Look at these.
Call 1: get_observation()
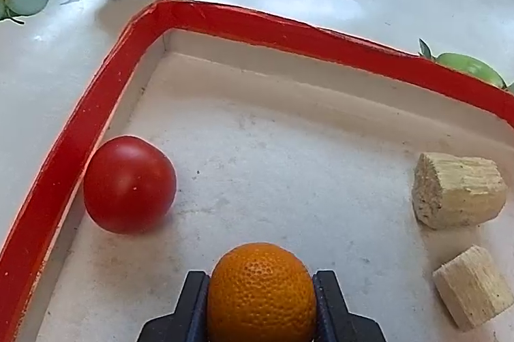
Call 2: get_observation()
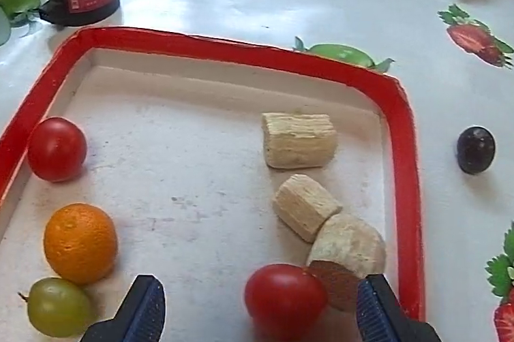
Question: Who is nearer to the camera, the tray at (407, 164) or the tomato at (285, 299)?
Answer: tomato

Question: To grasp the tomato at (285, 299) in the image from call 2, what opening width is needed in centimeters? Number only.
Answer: 3.3

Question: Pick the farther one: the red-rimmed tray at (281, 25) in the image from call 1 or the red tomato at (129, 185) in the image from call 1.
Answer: red-rimmed tray

